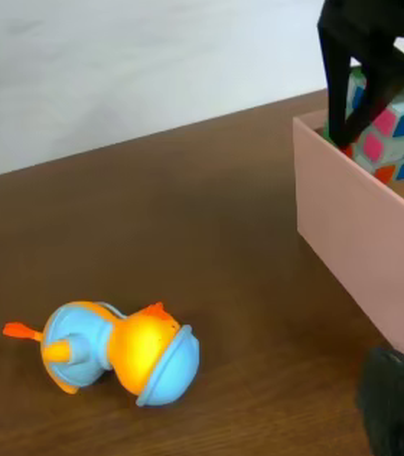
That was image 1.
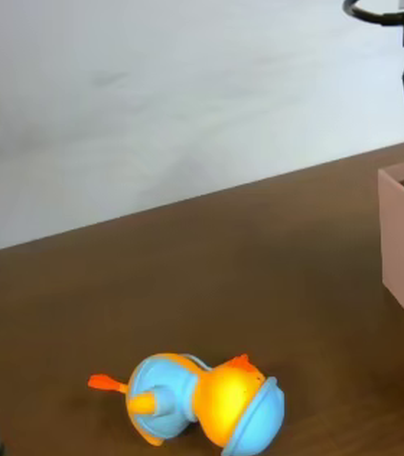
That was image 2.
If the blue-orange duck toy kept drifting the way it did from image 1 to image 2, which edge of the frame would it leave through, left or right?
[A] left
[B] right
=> [B]
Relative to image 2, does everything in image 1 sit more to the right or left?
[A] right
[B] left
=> [B]
